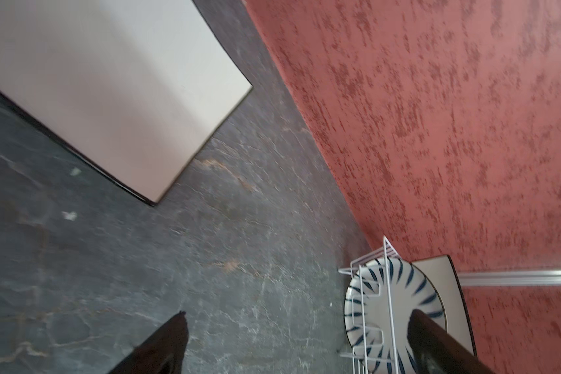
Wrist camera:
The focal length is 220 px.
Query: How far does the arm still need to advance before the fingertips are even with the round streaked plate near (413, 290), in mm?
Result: 233mm
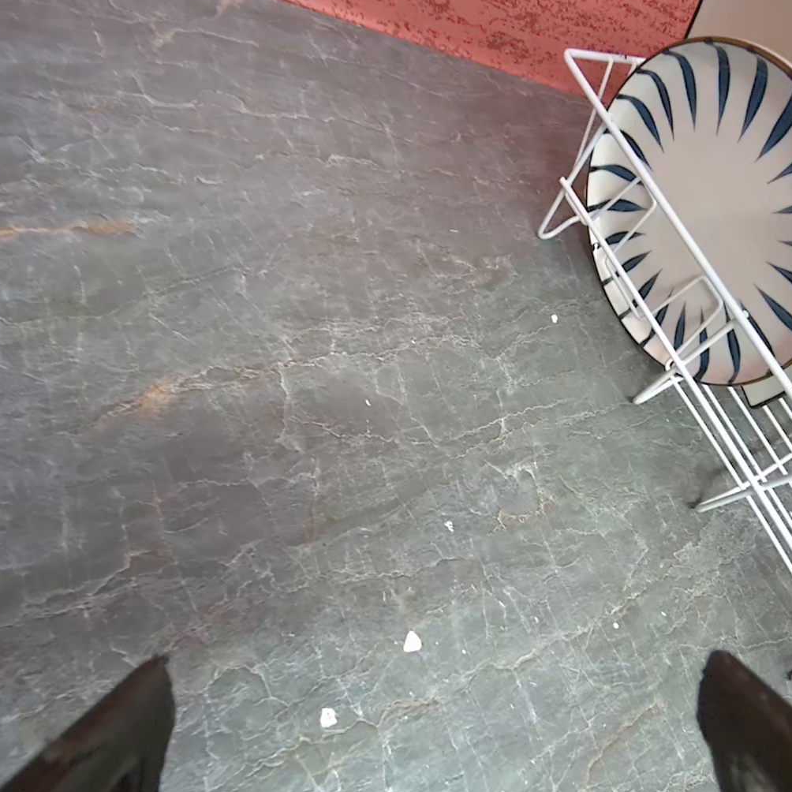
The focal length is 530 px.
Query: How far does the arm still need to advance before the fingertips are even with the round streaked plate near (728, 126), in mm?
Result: 273mm
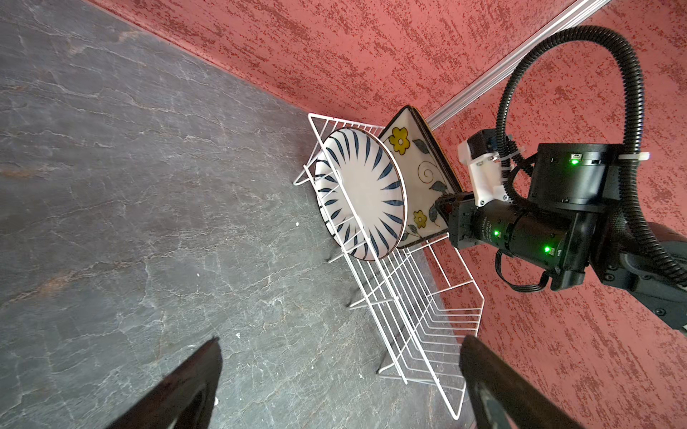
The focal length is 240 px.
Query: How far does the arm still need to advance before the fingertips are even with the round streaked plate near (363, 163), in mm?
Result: 293mm
